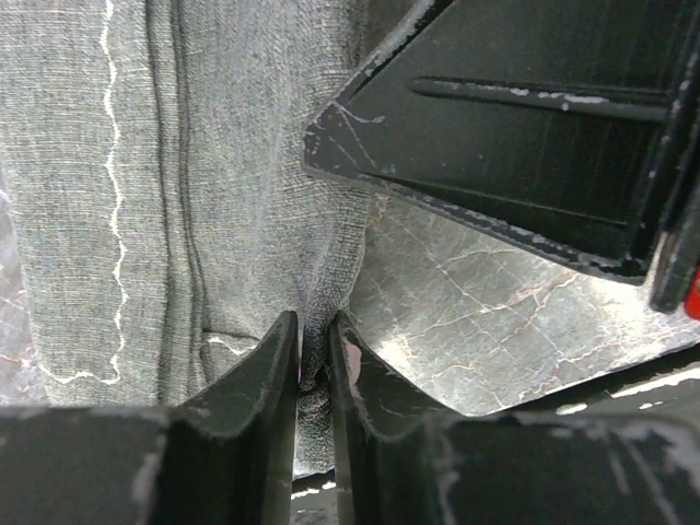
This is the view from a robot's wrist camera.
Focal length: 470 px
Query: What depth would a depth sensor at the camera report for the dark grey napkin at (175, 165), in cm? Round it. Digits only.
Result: 17
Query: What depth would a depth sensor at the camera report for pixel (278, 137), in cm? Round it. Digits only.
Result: 16
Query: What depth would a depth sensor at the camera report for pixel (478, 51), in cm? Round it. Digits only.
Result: 9
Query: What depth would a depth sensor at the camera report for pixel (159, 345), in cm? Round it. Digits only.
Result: 19
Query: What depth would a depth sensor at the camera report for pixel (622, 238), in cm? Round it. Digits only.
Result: 8
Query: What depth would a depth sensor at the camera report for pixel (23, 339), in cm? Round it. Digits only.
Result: 22
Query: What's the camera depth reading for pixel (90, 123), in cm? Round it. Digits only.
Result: 17
